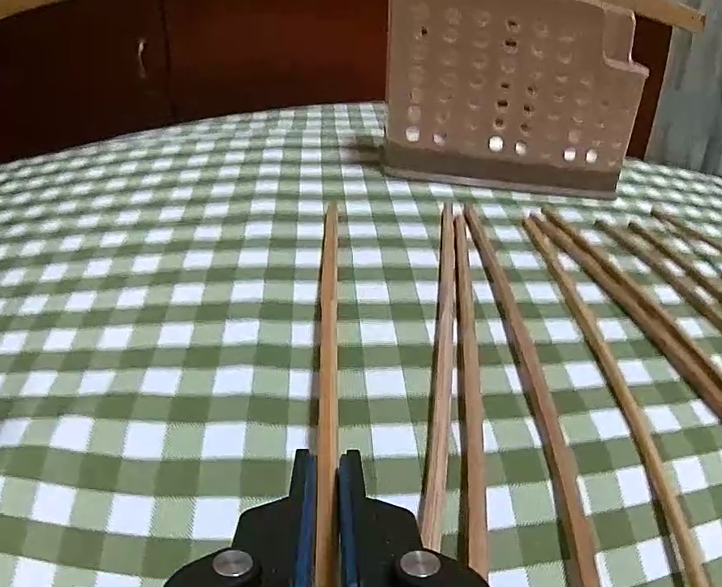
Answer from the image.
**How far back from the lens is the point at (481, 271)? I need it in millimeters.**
The depth of the point at (481, 271) is 254 mm.

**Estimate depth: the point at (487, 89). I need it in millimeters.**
The estimated depth of the point at (487, 89) from the camera is 297 mm.

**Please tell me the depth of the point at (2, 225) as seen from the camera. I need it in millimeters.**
The z-distance from the camera to the point at (2, 225) is 289 mm.

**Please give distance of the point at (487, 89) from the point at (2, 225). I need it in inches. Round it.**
Measured point to point, the point at (487, 89) and the point at (2, 225) are 14 in apart.

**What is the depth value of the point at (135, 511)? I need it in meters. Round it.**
The camera sees the point at (135, 511) at a depth of 0.14 m.

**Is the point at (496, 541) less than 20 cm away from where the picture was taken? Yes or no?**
Yes.

